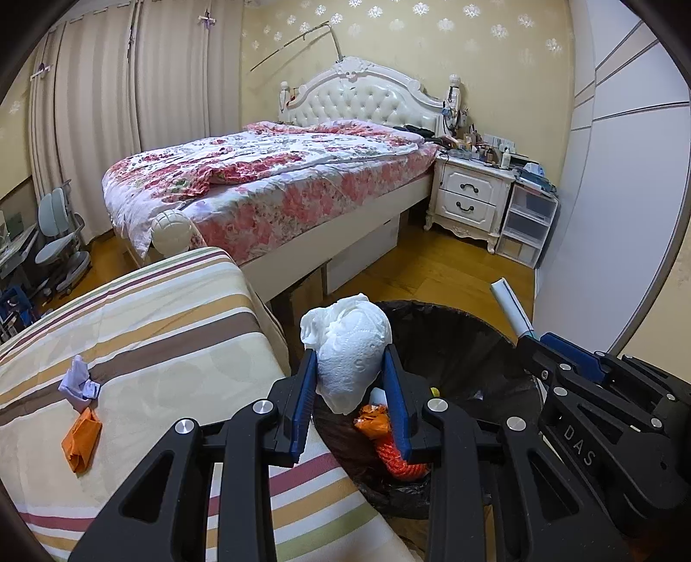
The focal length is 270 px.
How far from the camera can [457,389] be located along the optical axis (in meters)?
0.337

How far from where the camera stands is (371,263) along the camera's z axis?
4.686 feet

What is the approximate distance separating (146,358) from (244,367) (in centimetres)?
10.0

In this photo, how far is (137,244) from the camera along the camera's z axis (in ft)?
1.509

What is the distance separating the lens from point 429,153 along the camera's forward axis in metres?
1.409

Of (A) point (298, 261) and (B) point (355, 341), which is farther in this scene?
(A) point (298, 261)

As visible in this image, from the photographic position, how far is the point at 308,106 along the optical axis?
7.033 ft

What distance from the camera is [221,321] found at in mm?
224

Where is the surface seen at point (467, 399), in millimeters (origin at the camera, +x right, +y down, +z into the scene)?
(162, 149, 317)

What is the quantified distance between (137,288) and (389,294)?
109.4cm

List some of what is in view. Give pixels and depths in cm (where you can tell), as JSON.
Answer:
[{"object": "white tissue", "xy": [347, 347], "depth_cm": 11.2}, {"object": "orange wrapper", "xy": [81, 440]}, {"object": "striped bed", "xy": [150, 324], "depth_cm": 21.1}, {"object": "small white scrap", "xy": [79, 382]}]

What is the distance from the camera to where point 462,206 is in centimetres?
154.8

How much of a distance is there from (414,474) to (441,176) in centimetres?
168.3

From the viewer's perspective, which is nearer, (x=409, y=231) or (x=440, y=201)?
(x=440, y=201)

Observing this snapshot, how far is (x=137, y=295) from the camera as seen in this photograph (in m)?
0.243

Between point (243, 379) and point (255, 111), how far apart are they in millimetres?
3452

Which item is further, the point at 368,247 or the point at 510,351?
the point at 368,247

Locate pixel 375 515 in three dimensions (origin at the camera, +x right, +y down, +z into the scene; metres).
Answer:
(0.015, 0.132, 0.113)
